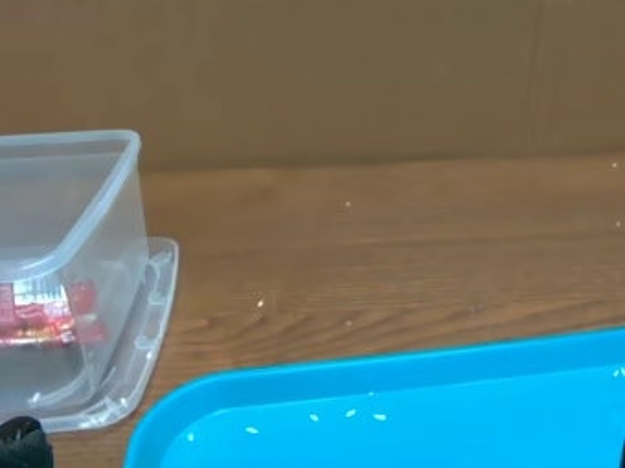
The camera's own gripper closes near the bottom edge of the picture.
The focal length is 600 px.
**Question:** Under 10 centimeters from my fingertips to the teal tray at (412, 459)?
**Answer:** No

